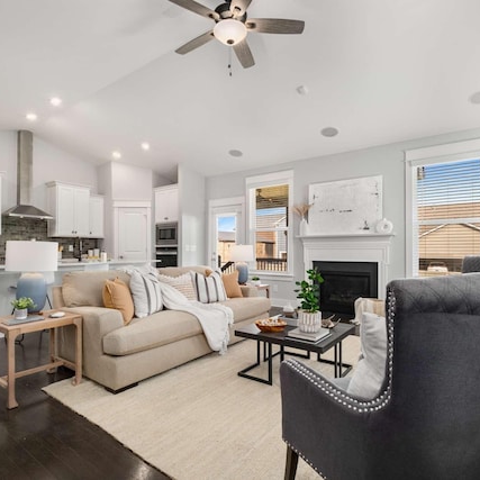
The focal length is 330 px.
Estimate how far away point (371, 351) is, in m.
1.156
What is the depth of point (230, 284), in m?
4.273
